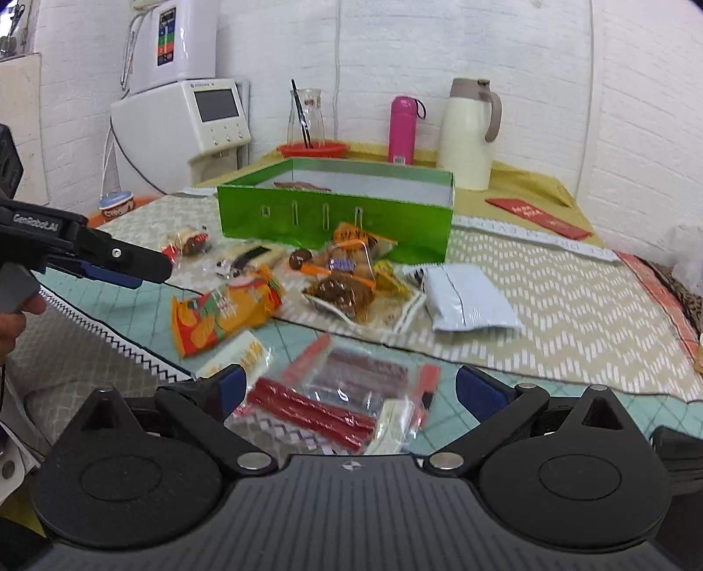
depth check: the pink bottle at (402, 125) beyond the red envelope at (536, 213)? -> Yes
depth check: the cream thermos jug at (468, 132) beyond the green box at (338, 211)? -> Yes
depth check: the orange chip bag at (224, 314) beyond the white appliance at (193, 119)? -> No
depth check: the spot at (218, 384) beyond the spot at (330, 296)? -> No
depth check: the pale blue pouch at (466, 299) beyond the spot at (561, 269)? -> No
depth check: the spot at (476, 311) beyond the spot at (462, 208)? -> No
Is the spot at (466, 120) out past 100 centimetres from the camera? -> No
